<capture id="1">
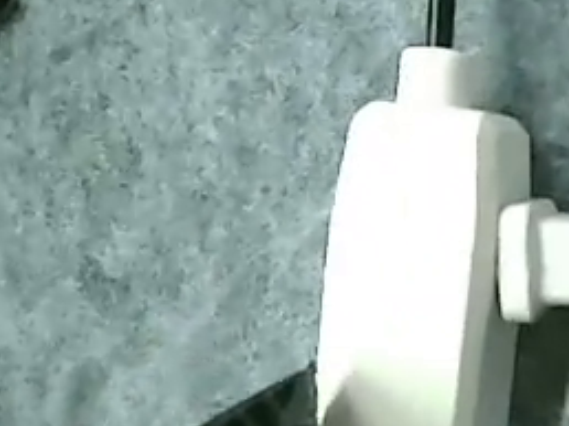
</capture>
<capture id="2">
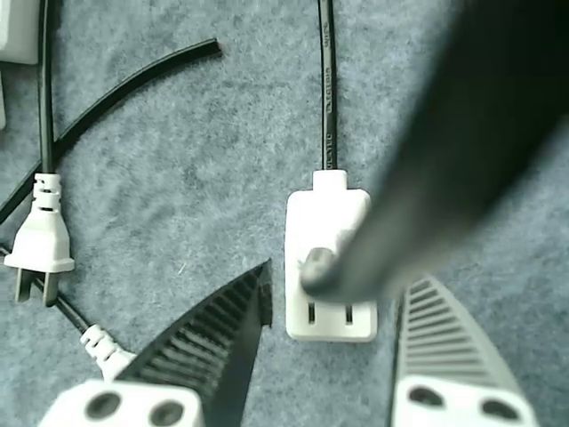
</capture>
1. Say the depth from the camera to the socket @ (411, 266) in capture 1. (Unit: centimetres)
~11.8 cm
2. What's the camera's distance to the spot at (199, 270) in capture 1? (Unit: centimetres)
~15.9 cm
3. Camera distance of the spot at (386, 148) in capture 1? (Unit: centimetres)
~11.7 cm
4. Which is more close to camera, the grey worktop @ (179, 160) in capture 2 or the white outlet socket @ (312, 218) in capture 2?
The white outlet socket
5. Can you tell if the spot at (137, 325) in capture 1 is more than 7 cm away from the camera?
Yes
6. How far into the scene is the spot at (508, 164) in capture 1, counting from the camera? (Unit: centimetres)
~11.8 cm
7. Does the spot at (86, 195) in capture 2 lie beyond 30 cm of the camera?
No
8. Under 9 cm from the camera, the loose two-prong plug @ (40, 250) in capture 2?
No
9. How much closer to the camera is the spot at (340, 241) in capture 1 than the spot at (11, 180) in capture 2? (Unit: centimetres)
4.8 cm
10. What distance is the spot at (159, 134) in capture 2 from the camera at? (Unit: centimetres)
~15.6 cm
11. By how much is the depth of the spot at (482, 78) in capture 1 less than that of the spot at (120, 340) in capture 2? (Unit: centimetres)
3.6 cm
